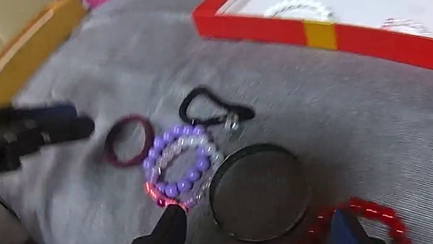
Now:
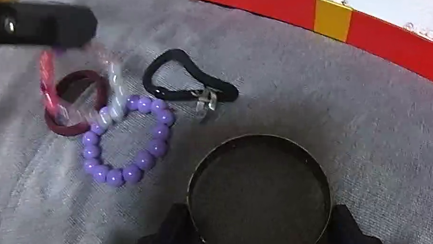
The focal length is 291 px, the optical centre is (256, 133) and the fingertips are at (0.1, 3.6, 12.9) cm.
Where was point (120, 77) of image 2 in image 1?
[160, 116]
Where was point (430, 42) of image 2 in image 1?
[407, 34]
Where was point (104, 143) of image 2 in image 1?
[159, 168]
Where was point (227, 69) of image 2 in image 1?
[244, 93]
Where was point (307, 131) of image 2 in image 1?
[312, 130]
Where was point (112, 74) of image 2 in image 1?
[152, 115]
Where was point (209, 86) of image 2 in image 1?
[231, 110]
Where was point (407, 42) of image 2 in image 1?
[387, 39]
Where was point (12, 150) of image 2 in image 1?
[80, 189]
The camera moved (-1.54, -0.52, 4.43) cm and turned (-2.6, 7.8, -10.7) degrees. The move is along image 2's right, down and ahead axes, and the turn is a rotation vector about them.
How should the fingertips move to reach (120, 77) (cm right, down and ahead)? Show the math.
In image 1: (160, 116)
Lens distortion: too large to triangulate
Depth ≈ 17.4 cm
Right of the camera ≈ -9.0 cm
Down from the camera ≈ -3.7 cm
From the fingertips = (right, down, depth) − fingertips = (-9.0, -3.7, 17.4) − (0.1, 3.6, 12.9) = (-9.1, -7.3, 4.5) cm
Would closing now pinch that exact spot? no
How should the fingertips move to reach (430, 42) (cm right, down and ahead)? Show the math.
In image 1: (407, 34)
Lens distortion: too large to triangulate
Depth ≈ 15.5 cm
Right of the camera ≈ 11.1 cm
Down from the camera ≈ -5.8 cm
From the fingertips = (right, down, depth) − fingertips = (11.1, -5.8, 15.5) − (0.1, 3.6, 12.9) = (11.0, -9.4, 2.6) cm
Would closing now pinch that exact spot? no
